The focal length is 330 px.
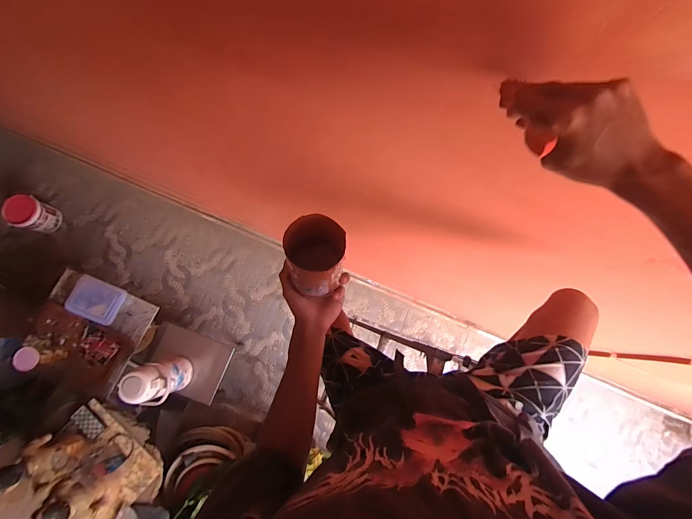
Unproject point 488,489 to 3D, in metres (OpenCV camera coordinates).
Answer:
(0.127, 0.206, 0.297)

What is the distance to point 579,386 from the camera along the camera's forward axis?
2.021 metres

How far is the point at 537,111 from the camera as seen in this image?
0.307 meters

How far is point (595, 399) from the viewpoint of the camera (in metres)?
1.992

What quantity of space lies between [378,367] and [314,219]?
1.248ft

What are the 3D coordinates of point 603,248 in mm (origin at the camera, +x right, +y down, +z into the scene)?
(1172, -49, 1513)

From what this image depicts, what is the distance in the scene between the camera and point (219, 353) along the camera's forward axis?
5.902 feet

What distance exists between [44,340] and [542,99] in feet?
6.177

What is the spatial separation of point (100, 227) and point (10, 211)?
0.382m

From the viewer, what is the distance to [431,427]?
433 millimetres

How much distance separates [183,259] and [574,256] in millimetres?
2112

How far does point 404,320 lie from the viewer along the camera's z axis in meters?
1.983

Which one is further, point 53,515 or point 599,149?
point 53,515

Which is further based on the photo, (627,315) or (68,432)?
(627,315)

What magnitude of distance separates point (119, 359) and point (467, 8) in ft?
7.167

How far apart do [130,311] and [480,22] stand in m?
2.046

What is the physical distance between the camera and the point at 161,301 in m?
1.878

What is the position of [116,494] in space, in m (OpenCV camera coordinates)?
(-0.838, 0.860, 1.213)

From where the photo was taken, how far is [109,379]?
4.840ft

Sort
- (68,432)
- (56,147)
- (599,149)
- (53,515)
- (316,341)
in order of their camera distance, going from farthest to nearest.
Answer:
(56,147), (68,432), (53,515), (316,341), (599,149)

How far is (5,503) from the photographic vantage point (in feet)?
3.787

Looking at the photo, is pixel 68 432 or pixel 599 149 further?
pixel 68 432

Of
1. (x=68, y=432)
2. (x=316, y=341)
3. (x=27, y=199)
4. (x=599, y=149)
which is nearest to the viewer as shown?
(x=599, y=149)
